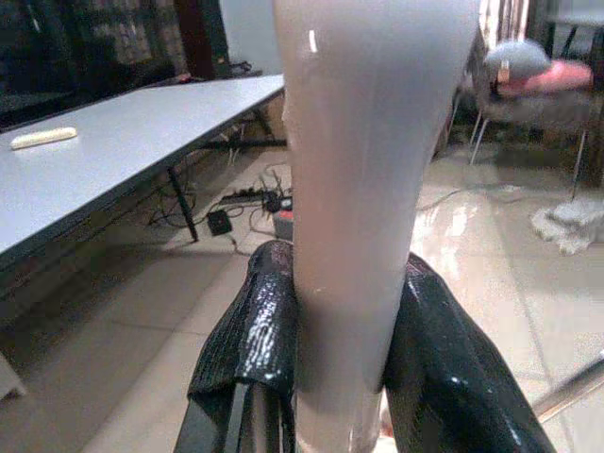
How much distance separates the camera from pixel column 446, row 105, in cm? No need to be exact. 6 cm
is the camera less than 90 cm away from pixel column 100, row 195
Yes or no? yes
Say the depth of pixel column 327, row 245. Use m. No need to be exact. 0.06 m
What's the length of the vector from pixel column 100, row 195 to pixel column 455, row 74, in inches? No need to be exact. 22 in
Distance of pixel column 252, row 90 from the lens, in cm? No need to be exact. 111 cm
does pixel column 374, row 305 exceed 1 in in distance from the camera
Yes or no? yes
